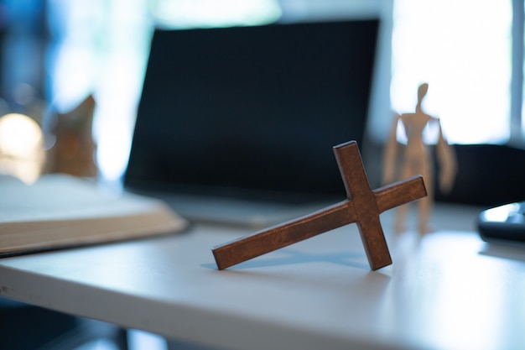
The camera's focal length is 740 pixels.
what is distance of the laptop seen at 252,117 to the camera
39 inches
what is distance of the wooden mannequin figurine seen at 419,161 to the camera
32 inches
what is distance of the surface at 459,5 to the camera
50 inches
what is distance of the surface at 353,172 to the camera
26 inches
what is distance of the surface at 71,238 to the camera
29 inches
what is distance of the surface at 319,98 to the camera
37 inches
